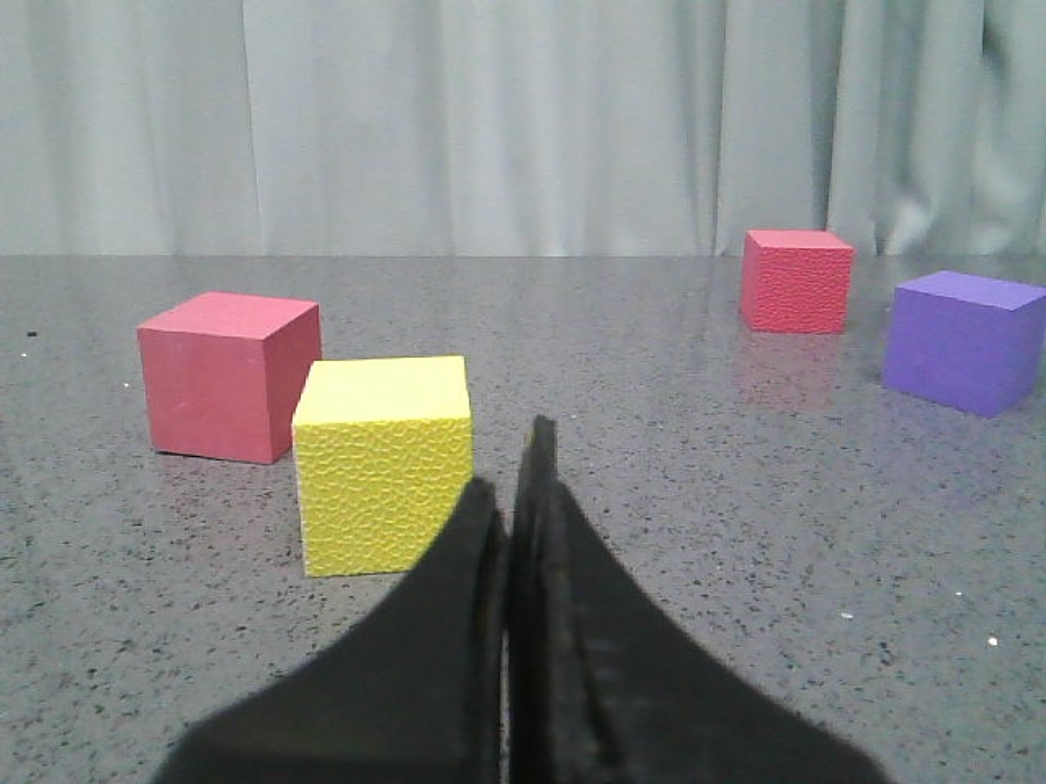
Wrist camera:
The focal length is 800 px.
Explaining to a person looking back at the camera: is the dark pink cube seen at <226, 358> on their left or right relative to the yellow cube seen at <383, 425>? right
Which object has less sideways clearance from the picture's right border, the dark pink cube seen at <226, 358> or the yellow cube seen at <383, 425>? the yellow cube
